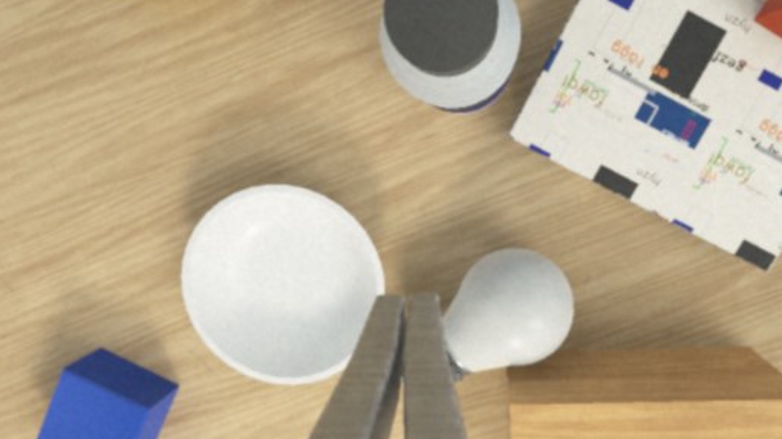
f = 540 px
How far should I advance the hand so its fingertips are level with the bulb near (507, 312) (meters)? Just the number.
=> 0.070
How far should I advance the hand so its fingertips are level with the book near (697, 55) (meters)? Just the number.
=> 0.109
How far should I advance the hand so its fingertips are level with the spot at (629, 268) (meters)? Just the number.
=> 0.114
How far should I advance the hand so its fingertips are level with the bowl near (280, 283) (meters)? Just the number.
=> 0.121
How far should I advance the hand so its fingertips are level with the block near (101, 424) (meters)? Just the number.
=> 0.091
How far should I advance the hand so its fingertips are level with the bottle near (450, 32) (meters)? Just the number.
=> 0.042
